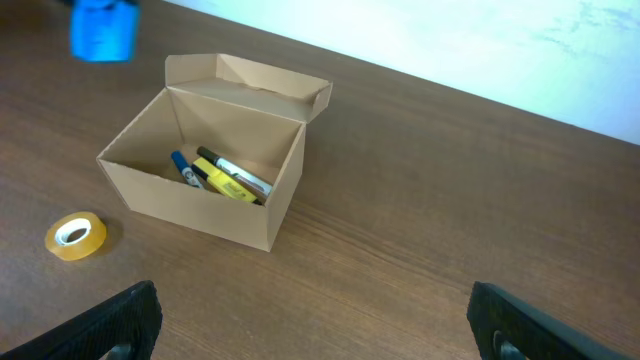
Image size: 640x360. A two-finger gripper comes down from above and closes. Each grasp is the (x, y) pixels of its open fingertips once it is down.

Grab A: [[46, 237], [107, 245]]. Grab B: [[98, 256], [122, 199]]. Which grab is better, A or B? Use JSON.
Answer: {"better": "A", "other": "slips"}

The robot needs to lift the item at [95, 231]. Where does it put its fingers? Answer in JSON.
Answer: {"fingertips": [[63, 270], [90, 210]]}

